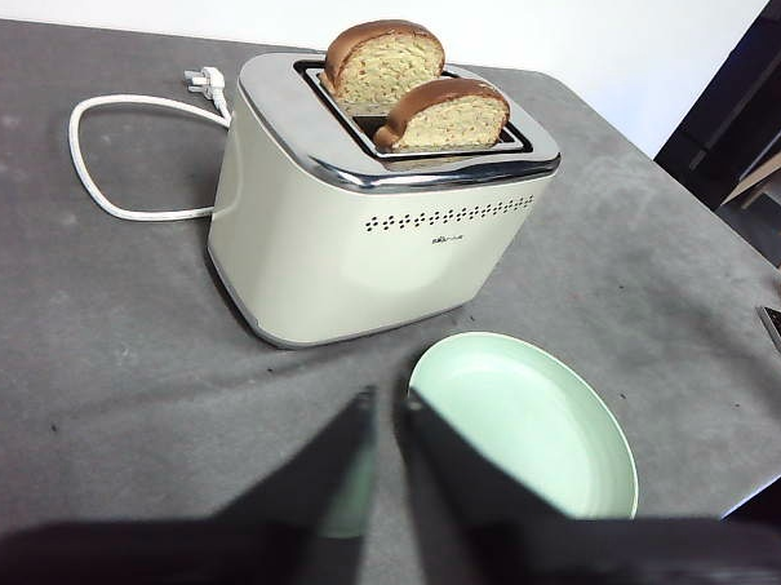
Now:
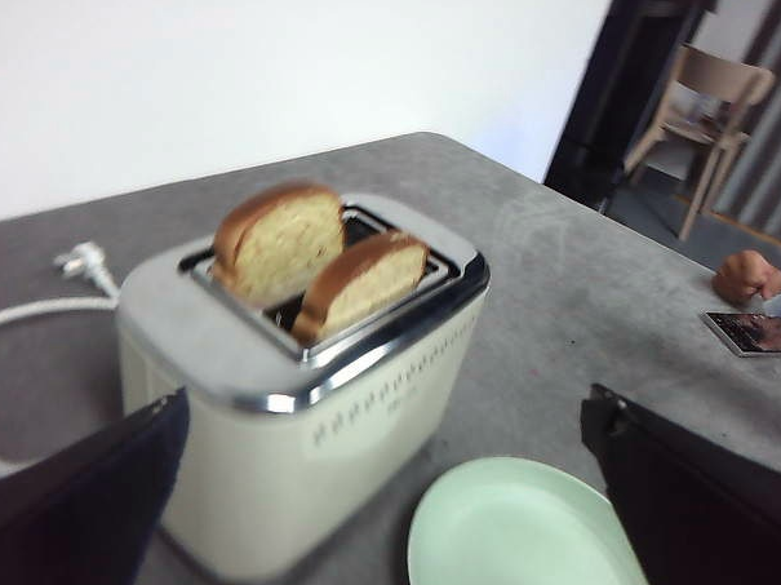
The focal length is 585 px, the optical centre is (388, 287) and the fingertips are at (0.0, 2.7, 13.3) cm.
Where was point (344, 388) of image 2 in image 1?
[402, 188]
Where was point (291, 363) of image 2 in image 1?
[364, 155]
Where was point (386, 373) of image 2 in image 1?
[441, 199]
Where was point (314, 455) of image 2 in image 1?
[362, 241]
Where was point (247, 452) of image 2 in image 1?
[311, 202]
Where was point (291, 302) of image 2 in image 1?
[377, 119]
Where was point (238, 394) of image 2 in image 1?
[316, 159]
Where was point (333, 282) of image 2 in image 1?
[418, 102]
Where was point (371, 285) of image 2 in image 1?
[450, 121]
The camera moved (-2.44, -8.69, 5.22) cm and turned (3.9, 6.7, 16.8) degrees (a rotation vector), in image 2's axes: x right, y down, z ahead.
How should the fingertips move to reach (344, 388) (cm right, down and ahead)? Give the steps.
Same point in image 1: (402, 188)
Lens distortion: small
Corrected for the turn = (402, 188) rotated by (-3.9, -6.7, -16.8) degrees = (311, 238)
Shift in y = 238 - 388 = -150 px
Pixels from centre = 238 - 287 = -49 px
Depth = (focal length * move down - pixels from centre * move ahead) / shift = (585 * (-8.69) - (-49) * 5.22) / (-150) = (-5083.65 - (-255.78)) / (-150) = -4827.87 / (-150) = 32.2 cm
Right of the camera = (x - centre x) * depth / focal length = (344 - 388) * 32.2 / 585 = -2.4 cm
Down from the camera = (y - centre y) * depth / focal length = (388 - 287) * 32.2 / 585 = 5.6 cm
Offset = (right, down, depth) - fingertips = (-2.4, 5.6, 32.2) - (0.0, 2.7, 13.3) = (-2.4, 2.9, 18.9) cm
If I closed now, would that point be between the fingertips? no
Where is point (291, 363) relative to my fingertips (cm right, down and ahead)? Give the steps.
Same point in image 1: (364, 155)
Lens distortion: small
Corrected for the turn = (364, 155) rotated by (-3.9, -6.7, -16.8) degrees = (265, 217)
Shift in y = 217 - 363 = -146 px
Pixels from centre = 217 - 287 = -70 px
Depth = (focal length * move down - pixels from centre * move ahead) / shift = (585 * (-8.69) - (-70) * 5.22) / (-146) = (-5083.65 - (-365.4)) / (-146) = -4718.25 / (-146) = 32.3 cm
Right of the camera = (x - centre x) * depth / focal length = (291 - 388) * 32.3 / 585 = -5.4 cm
Down from the camera = (y - centre y) * depth / focal length = (363 - 287) * 32.3 / 585 = 4.2 cm
Offset = (right, down, depth) - fingertips = (-5.4, 4.2, 32.3) - (0.0, 2.7, 13.3) = (-5.4, 1.5, 19.0) cm
If I closed now, would that point be between the fingertips? no
